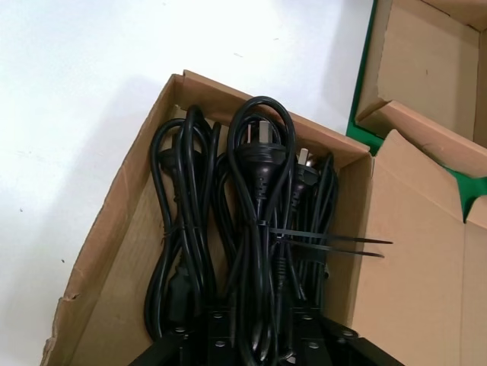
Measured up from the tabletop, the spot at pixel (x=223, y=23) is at 0.0 centimetres.
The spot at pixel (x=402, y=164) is 3.8 centimetres above the tabletop.
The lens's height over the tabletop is 27.1 centimetres.
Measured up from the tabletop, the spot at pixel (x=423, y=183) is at 2.7 centimetres.
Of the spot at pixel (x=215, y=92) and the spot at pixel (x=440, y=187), the spot at pixel (x=215, y=92) is higher.
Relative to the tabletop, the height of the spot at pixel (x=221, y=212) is 2.2 centimetres.
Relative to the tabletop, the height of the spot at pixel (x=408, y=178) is 3.5 centimetres.
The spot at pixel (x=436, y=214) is 1.9 centimetres above the tabletop.
